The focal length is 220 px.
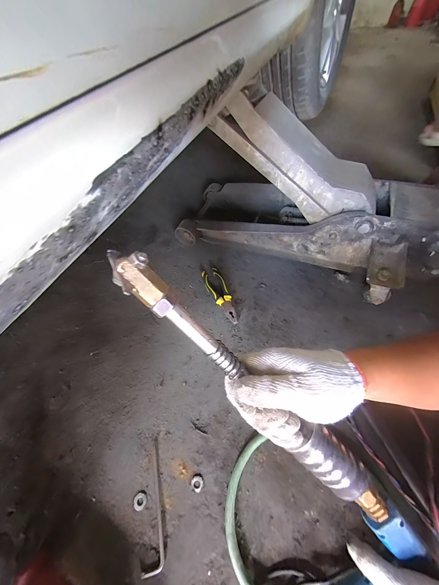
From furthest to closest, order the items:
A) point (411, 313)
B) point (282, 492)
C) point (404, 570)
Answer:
point (411, 313) > point (282, 492) > point (404, 570)

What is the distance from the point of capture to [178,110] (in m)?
0.199

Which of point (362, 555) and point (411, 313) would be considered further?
point (411, 313)

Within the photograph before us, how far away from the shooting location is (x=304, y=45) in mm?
645

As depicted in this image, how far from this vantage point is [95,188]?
0.492ft

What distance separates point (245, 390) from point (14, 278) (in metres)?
0.180

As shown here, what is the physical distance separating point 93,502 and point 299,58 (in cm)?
121.0

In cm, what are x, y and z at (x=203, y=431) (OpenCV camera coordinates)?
(-3.2, 28.6, 45.8)

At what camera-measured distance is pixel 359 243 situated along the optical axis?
0.582 metres

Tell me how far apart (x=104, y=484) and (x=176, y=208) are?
0.906m

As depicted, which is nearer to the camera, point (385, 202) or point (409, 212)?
point (409, 212)

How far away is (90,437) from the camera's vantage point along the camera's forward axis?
0.465m

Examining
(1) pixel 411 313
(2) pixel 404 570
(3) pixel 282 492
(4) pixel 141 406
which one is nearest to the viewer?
(2) pixel 404 570

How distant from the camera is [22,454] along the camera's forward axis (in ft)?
1.492

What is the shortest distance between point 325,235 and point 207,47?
19.31 inches

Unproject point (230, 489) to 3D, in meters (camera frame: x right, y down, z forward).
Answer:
(0.020, 0.350, 0.396)

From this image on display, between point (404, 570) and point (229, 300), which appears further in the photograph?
point (229, 300)

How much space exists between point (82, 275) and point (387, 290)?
867 mm

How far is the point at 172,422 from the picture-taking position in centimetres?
47.2

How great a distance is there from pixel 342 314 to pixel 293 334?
14.7cm

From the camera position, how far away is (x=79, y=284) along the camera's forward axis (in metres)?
0.708

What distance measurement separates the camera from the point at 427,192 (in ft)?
1.788

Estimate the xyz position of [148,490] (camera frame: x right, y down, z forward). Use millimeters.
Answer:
(-130, 365, 410)
